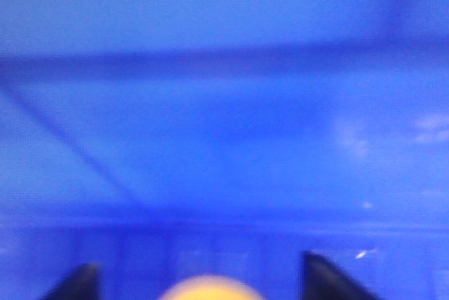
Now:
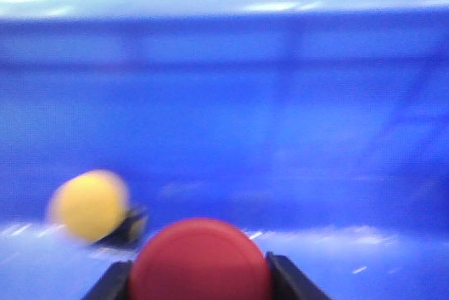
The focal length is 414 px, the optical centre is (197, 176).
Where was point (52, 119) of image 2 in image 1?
[117, 159]
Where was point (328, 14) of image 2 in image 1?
out of view
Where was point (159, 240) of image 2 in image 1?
moved
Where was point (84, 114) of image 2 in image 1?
[190, 150]
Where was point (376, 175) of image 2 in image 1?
out of view
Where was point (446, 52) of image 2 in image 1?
out of view
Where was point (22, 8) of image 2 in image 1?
out of view
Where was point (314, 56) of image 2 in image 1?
out of view
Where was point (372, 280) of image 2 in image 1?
out of view
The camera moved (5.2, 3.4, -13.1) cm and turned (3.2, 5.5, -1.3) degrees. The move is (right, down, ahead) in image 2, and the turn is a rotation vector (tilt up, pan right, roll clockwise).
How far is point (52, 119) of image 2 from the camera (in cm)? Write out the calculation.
Match in image 1: (117, 159)
Lens distortion: small
Without the rotation = (117, 159) rotated by (-3.2, -5.5, 1.3) degrees = (75, 180)
Parallax in y = 180 - 119 = 61 px
Pixels from centre = 180 - 176 = 4 px
Depth = (focal length * move down - pixels from centre * move ahead) / parallax = (414 * 3.4 - 4 * (-13.1)) / 61 = (1407.6 - (-52.4)) / 61 = 1460 / 61 = 23.9 cm
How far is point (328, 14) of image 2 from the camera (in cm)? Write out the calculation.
Match in image 1: out of view, so can't triangulate
Depth by eye ≈ 15.9 cm
